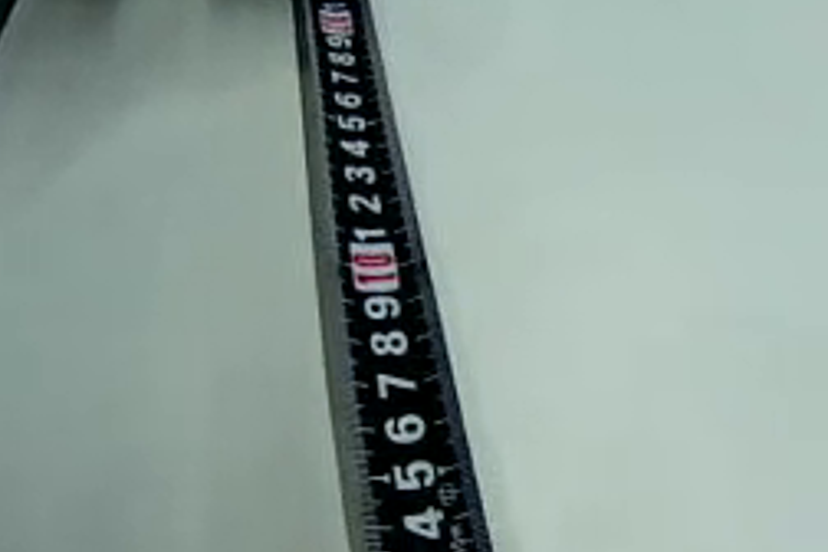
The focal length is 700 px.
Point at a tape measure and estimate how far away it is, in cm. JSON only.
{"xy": [415, 517], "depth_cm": 12.9}
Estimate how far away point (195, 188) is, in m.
0.186
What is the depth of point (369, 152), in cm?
17.7
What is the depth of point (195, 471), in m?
0.149
